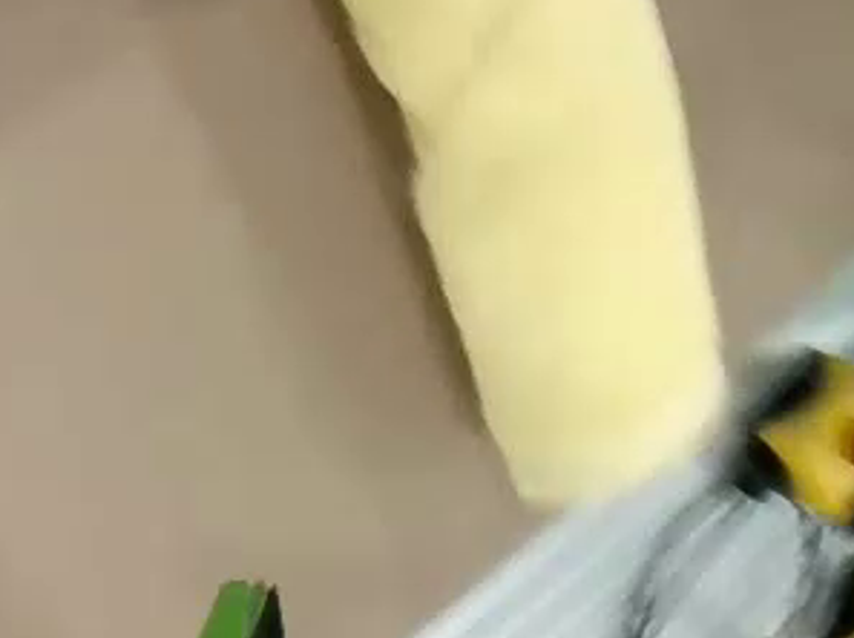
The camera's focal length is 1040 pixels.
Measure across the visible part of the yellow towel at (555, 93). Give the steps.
Actual size ~ 6.9 cm
Edge pixels: (415, 144), (667, 54)
Size in pixels = sqrt((667 - 415)**2 + (144 - 54)**2) = 268 px
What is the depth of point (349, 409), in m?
0.32
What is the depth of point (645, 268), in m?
0.28
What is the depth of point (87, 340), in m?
0.26
